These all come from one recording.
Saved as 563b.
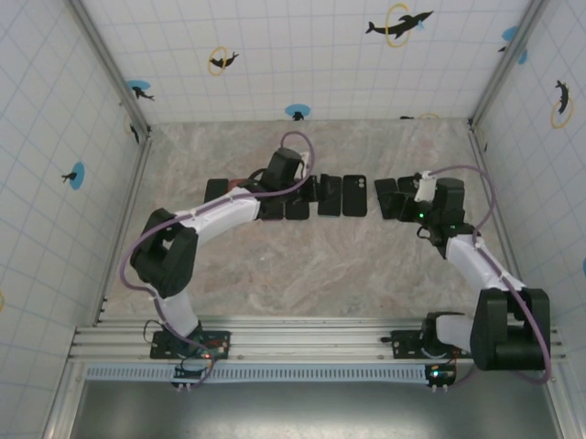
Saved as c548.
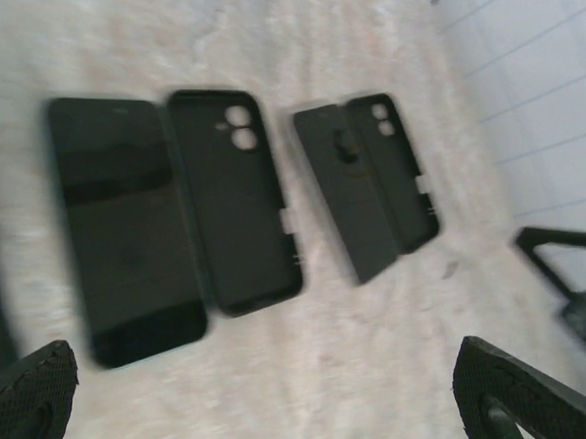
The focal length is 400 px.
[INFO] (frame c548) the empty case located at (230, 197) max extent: 151 millimetres.
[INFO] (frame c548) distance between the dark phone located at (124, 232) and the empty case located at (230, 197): 78 millimetres.
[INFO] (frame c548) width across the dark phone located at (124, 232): 61 millimetres.
